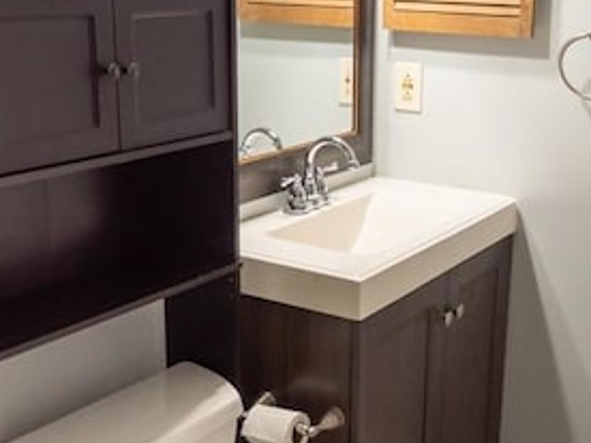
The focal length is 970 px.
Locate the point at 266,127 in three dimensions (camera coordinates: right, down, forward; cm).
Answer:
(-6, -21, 222)

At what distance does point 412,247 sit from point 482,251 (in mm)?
374

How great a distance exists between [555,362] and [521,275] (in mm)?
242

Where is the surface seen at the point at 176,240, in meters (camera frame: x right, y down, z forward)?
(-0.22, 0.04, 1.83)

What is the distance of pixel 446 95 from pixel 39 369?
1247 millimetres

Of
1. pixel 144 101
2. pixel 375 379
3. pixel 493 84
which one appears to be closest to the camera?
pixel 144 101

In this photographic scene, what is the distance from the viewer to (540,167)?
2349 mm

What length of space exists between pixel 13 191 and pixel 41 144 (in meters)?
0.24

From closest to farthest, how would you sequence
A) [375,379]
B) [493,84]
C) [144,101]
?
[144,101]
[375,379]
[493,84]

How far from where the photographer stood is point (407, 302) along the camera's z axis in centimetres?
198

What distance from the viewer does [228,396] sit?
1.76m

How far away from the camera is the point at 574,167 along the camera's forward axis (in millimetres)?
2297

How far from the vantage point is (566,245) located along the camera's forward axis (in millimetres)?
2354

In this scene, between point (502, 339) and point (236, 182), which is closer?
point (236, 182)

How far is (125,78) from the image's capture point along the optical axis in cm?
150

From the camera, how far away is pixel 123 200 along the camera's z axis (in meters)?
1.84

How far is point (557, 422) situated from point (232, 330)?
3.51 feet

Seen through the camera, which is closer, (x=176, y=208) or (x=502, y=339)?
(x=176, y=208)

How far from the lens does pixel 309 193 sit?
7.42 ft

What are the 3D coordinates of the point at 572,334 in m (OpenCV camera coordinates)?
(0.70, 0.29, 2.40)

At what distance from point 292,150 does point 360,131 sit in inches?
11.6

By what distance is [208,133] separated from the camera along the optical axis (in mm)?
1677

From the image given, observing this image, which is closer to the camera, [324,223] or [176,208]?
[176,208]
